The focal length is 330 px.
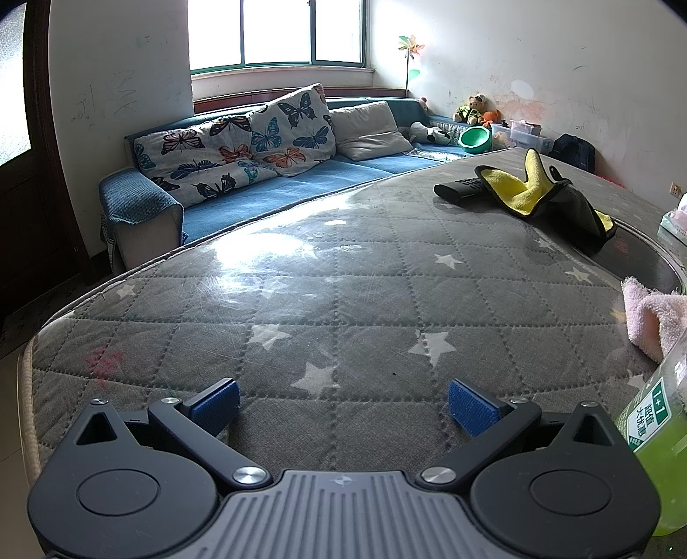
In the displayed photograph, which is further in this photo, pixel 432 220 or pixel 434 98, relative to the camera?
pixel 434 98

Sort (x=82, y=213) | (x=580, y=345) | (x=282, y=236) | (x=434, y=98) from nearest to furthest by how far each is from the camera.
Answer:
(x=580, y=345)
(x=282, y=236)
(x=82, y=213)
(x=434, y=98)

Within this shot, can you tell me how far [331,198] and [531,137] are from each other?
2197 millimetres

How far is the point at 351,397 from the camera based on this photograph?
0.153 m

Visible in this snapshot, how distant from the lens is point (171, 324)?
19.6 centimetres

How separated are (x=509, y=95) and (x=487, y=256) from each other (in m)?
2.604

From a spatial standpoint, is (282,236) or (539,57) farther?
(539,57)

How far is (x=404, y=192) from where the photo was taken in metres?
0.401

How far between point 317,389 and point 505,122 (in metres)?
2.703

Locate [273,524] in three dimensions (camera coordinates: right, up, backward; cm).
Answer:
(-1.2, -4.1, -4.3)

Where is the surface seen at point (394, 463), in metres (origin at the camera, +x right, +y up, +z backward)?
(0.022, -0.078, -0.123)

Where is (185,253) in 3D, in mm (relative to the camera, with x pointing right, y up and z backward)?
(-146, 26, -277)

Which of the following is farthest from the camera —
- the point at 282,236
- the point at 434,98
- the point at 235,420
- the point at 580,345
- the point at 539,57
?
the point at 434,98

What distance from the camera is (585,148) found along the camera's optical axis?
167.2 cm

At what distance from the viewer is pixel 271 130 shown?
62.64 inches

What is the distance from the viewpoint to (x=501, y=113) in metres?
2.182

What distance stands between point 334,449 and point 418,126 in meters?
2.589

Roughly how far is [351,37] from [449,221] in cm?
334.3

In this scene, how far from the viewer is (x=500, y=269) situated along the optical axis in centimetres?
25.2

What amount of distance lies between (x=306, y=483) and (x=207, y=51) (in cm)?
281.0

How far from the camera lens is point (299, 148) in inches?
66.72

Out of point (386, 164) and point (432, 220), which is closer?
point (432, 220)

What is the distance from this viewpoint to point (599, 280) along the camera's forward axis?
0.246m
